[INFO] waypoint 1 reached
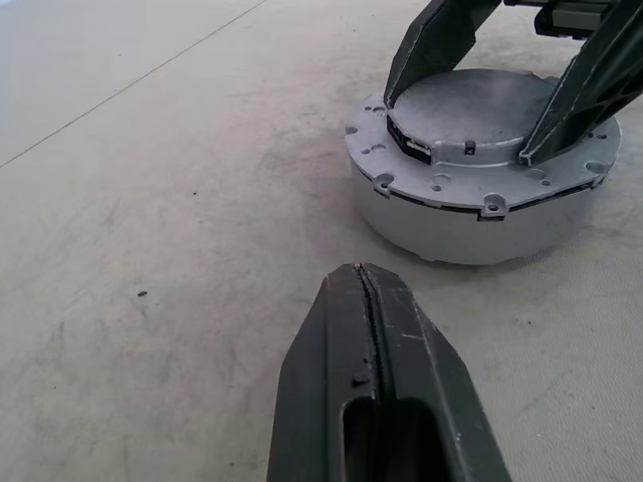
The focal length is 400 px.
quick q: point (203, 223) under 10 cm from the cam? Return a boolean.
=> False
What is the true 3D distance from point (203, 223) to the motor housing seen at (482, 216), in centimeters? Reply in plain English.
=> I'd say 10.9 cm.
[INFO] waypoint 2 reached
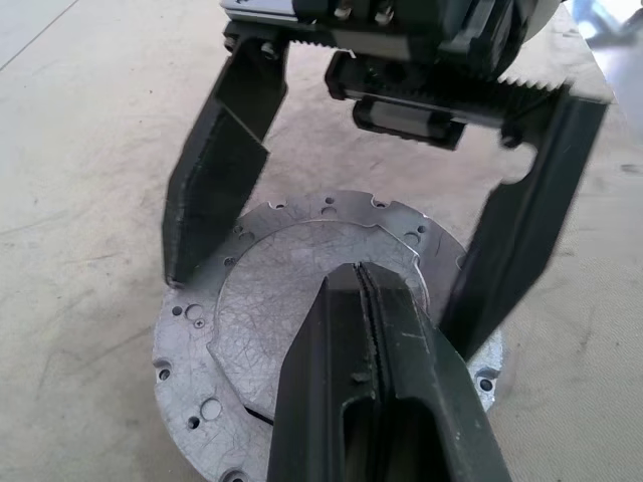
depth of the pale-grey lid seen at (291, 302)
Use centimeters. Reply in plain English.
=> Its depth is about 11.0 cm.
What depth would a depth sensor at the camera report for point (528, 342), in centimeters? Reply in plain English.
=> Close to 12.0 cm.
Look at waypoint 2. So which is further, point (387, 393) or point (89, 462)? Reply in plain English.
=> That's point (89, 462).
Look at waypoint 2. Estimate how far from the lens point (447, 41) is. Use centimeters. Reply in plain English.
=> Somewhere near 8.2 cm.
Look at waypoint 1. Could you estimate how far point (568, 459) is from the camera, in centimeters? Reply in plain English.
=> Close to 9.2 cm.
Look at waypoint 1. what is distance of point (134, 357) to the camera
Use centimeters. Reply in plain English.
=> 12.7 cm, roughly.
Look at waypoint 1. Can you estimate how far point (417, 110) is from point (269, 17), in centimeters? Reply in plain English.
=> Around 26.1 cm, point to point.
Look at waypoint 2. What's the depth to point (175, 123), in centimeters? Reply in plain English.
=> Roughly 19.6 cm from the viewpoint.
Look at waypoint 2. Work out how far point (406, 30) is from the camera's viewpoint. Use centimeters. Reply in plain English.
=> Around 8.2 cm.
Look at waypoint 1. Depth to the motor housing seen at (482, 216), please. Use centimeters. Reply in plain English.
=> Depth: 11.2 cm.
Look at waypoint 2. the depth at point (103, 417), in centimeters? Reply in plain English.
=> About 11.5 cm.
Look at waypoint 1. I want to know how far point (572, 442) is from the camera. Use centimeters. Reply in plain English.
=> Around 9.4 cm.
